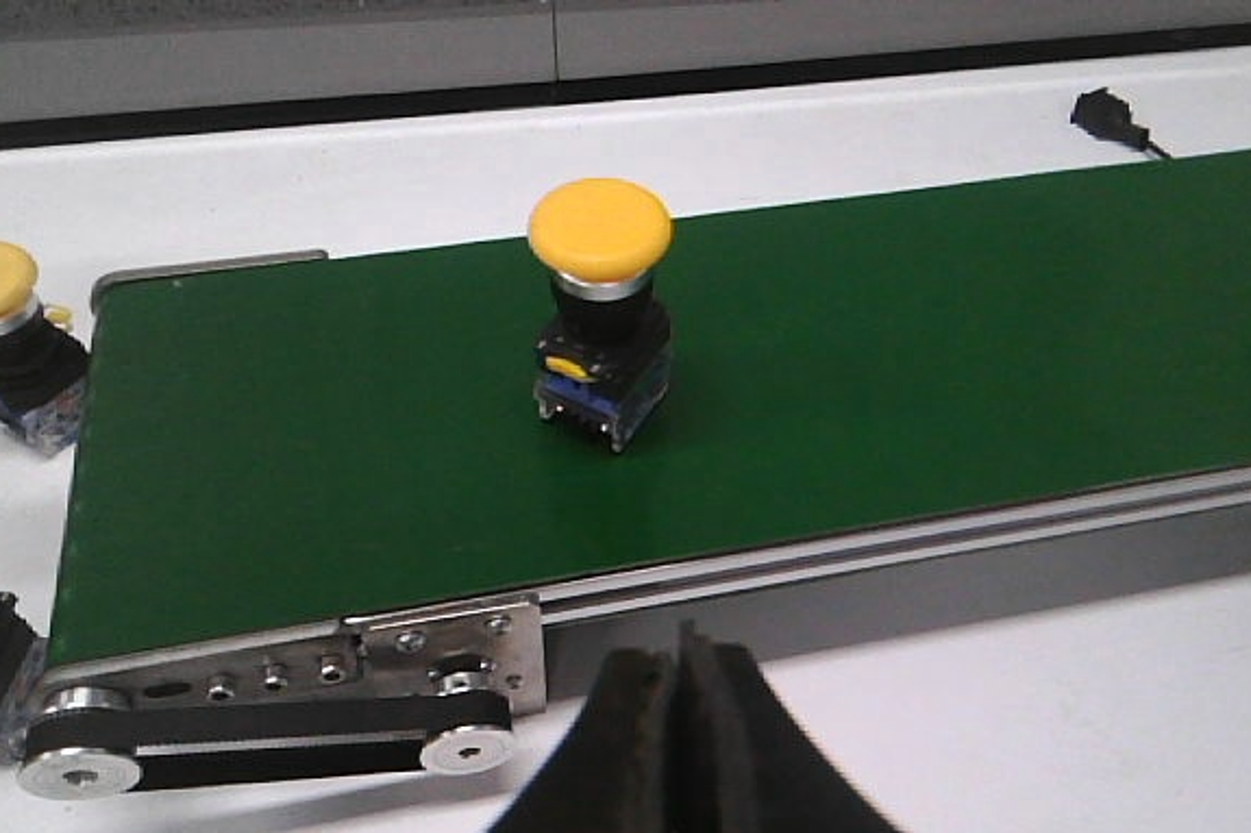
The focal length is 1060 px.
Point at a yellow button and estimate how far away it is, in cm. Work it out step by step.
Position in the image: (599, 229)
Opposite edges: (529, 230), (671, 230)
Size in the image = 671 − 529 = 142 px
Real size ≈ 3.6 cm
Distance = focal length × real size ÷ size in the image = 1060 × 3.6 ÷ 142 = 26.9 cm
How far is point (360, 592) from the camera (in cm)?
29.8
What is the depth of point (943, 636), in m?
0.376
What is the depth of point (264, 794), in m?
0.333
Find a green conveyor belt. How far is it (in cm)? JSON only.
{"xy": [314, 444], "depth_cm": 33.0}
